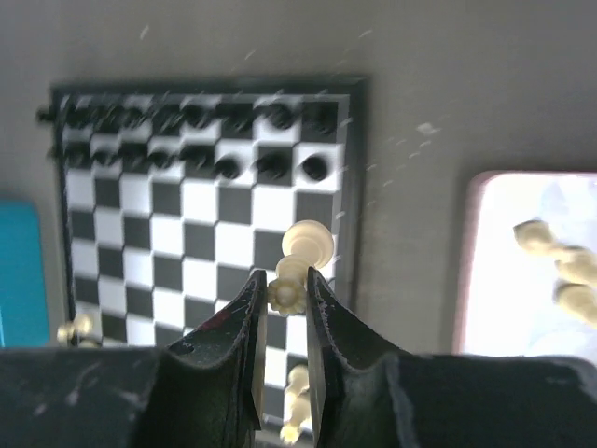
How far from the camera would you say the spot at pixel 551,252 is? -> About 25.8 centimetres
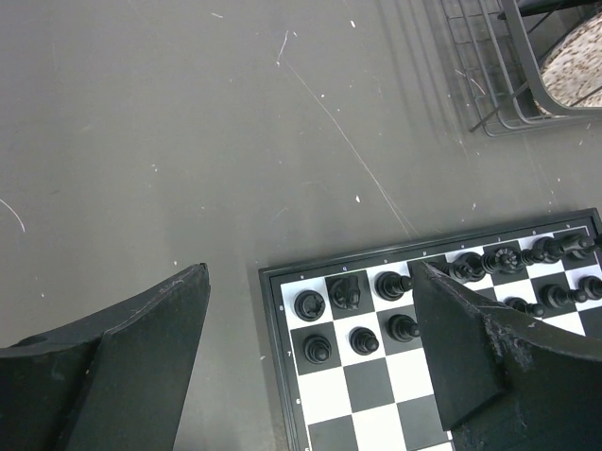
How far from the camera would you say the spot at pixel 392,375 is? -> About 28.7 centimetres
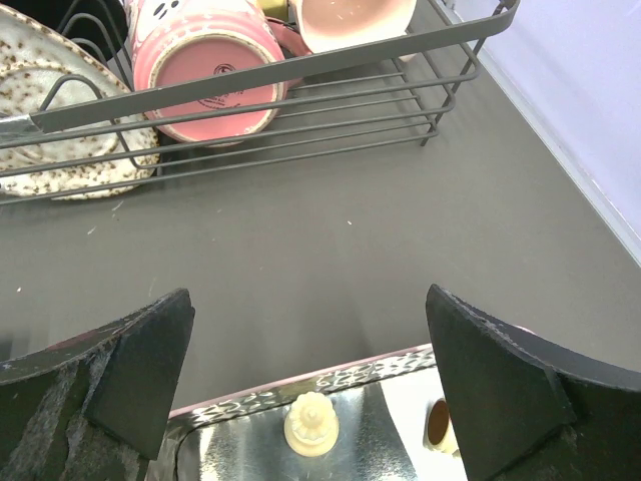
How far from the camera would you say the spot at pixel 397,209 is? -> About 26.8 centimetres
